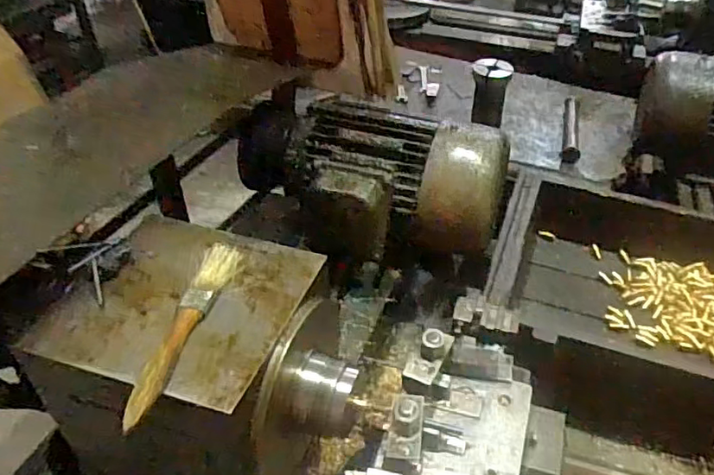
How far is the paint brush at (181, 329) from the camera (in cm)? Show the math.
Edges: (228, 244), (127, 433)
Real span across the line of sight ≈ 15.3 cm
Span in the image = sqrt((228 - 127)^2 + (433 - 244)^2) = 214 px
Focal length ≈ 580 px
Depth = focal length * real span / span in the image = 580 * 15.3 / 214 = 41.5 cm
